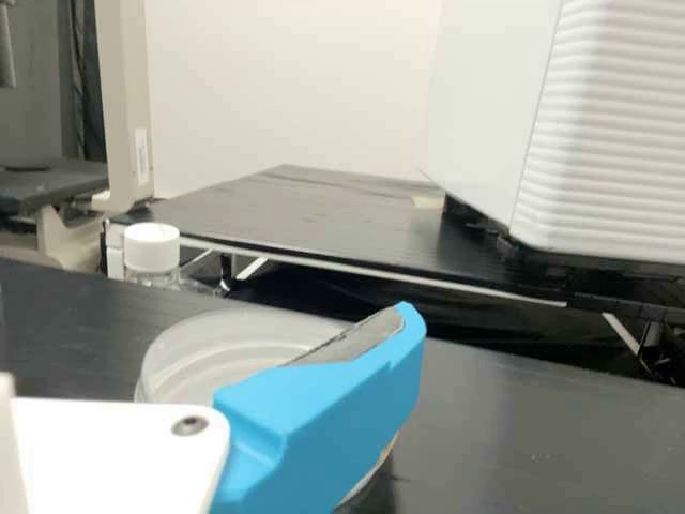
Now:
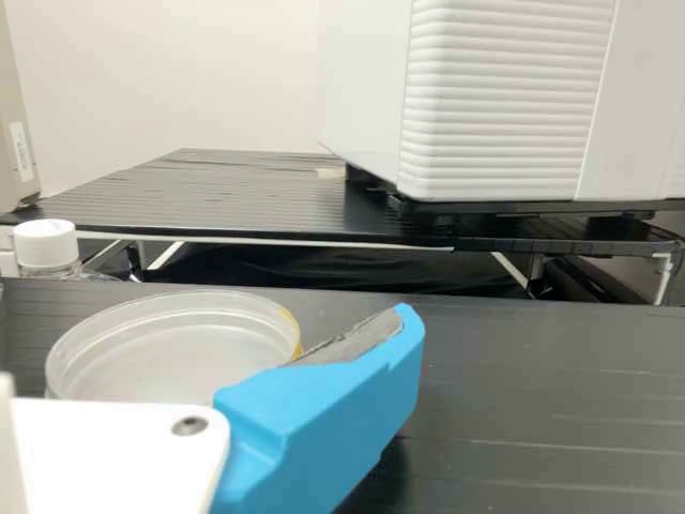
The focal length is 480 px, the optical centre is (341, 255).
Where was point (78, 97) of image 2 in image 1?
[197, 109]
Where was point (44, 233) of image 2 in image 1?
[151, 238]
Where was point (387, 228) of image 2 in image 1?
[487, 272]
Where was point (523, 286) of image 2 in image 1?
[634, 352]
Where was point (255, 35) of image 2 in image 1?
[368, 60]
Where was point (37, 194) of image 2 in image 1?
[150, 197]
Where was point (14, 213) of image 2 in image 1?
[128, 214]
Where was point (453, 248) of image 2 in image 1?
[564, 304]
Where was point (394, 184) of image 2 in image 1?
[505, 226]
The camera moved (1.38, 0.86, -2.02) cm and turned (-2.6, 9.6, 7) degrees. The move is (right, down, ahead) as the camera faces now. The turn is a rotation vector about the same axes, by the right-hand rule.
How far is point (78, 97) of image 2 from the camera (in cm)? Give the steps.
In image 1: (197, 109)
Lens distortion: small
With the camera's turn undone = (197, 109) rotated by (2.6, -9.6, -7) degrees = (81, 99)
Shift in x = 81 - 78 = 3 px, too small to triangulate
Depth by eye ≈ 104.9 cm
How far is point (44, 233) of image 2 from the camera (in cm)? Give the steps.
In image 1: (151, 238)
Lens distortion: small
With the camera's turn undone = (151, 238) rotated by (2.6, -9.6, -7) degrees = (48, 244)
Shift in y = 244 - 233 = 11 px
Pixels from centre = 244 - 255 = -11 px
Depth = (focal length * move down - pixels from centre * move ahead) / shift = (480 * 0.86 - (-11) * (-2.02)) / 11 = (412.8 - 22.22) / 11 = 390.58 / 11 = 35.5 cm
